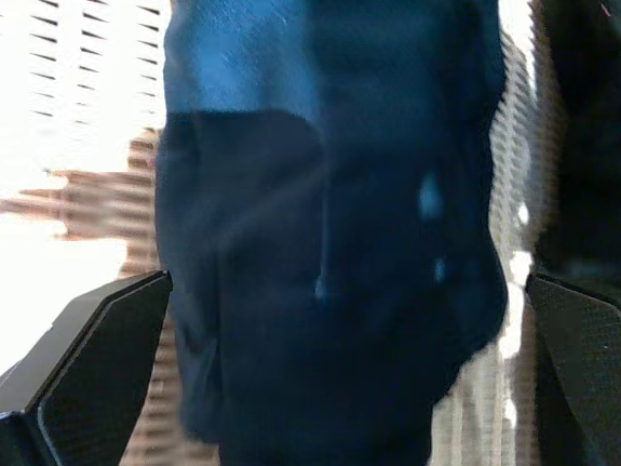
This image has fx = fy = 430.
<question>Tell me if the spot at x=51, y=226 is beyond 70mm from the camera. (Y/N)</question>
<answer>Y</answer>
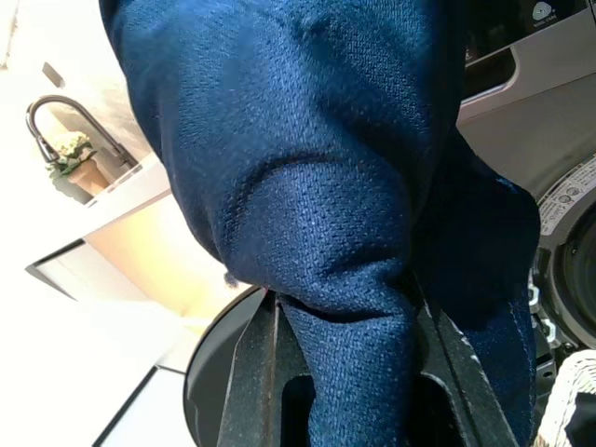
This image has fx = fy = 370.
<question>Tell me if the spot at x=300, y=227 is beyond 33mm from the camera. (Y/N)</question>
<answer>Y</answer>
